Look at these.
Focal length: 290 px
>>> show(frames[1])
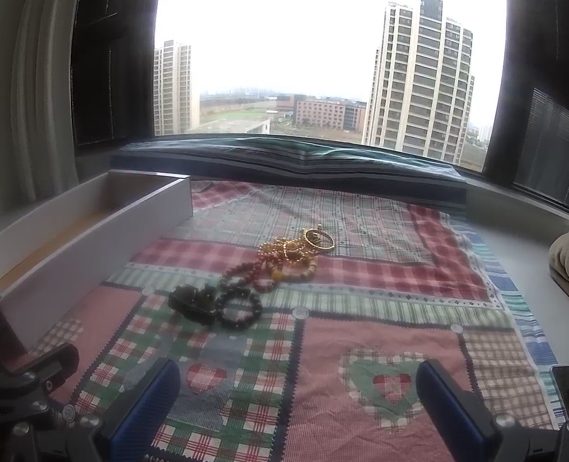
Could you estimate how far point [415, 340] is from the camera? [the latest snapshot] 34.1 cm
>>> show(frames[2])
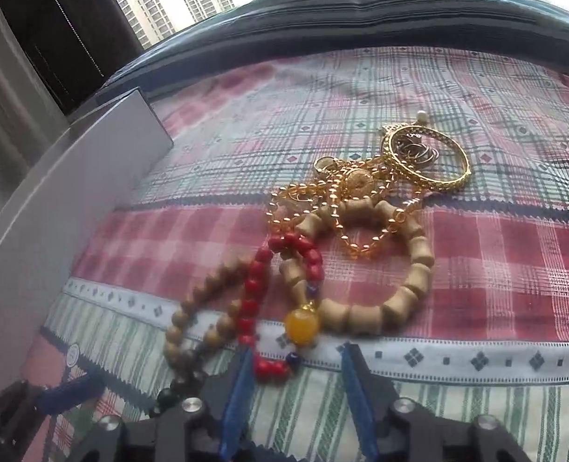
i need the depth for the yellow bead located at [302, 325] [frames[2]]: 12.4 cm
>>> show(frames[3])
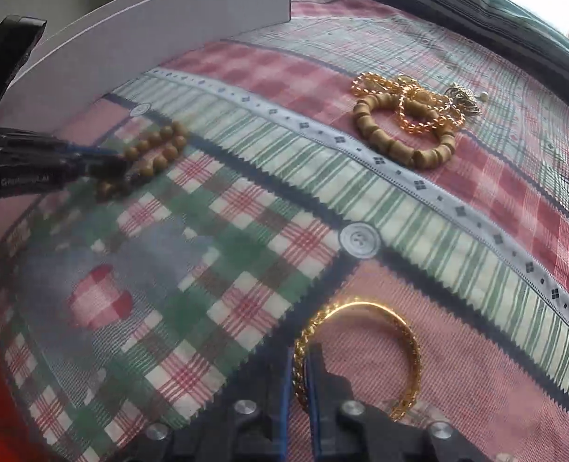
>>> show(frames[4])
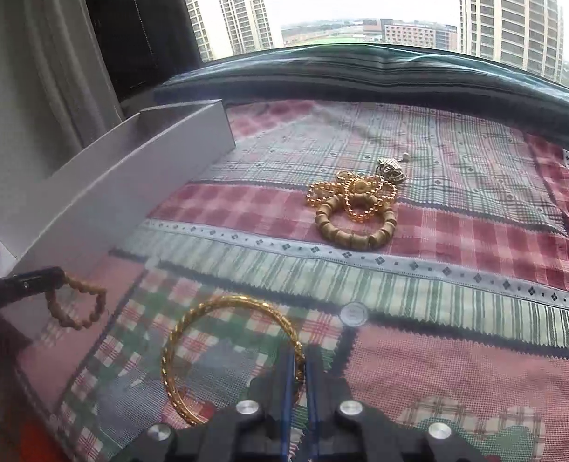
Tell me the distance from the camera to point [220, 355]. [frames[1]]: 31.3 cm
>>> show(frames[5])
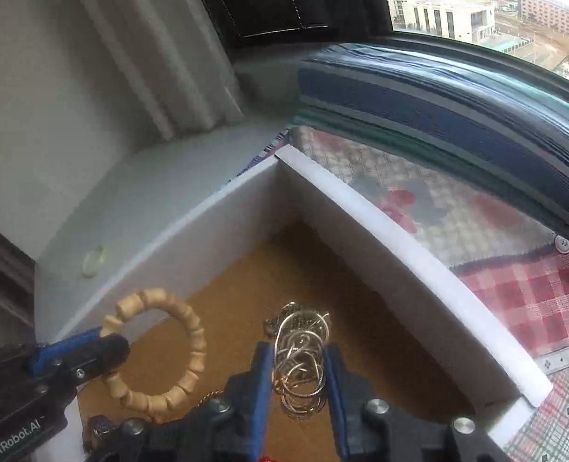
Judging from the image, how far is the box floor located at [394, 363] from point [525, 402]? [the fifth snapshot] 13.0 cm
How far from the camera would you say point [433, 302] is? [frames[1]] 41.2 cm
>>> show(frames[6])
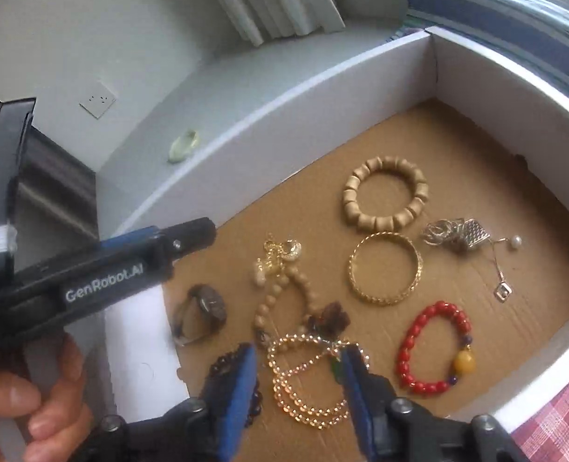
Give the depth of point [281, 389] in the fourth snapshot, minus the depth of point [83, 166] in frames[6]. -62.7 cm
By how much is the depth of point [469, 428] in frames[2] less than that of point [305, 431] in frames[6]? 13.6 cm
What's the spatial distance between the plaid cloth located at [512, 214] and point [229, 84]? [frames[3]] 26.7 cm
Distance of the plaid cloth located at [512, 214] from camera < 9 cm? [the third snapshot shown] no
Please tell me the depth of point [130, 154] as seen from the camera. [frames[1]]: 86.1 cm
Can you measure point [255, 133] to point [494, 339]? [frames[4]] 50.8 cm
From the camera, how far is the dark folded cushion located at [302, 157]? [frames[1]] 78.8 cm
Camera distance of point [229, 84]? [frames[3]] 24.9 cm
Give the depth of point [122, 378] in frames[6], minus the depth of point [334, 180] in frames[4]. -16.8 cm
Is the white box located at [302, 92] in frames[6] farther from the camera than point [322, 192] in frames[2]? yes
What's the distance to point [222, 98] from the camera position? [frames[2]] 40.1 cm
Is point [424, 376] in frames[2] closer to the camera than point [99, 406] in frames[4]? yes
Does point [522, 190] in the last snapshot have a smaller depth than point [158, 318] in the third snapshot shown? no
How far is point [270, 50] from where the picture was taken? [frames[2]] 42.2 cm
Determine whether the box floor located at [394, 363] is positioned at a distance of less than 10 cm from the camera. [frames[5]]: no
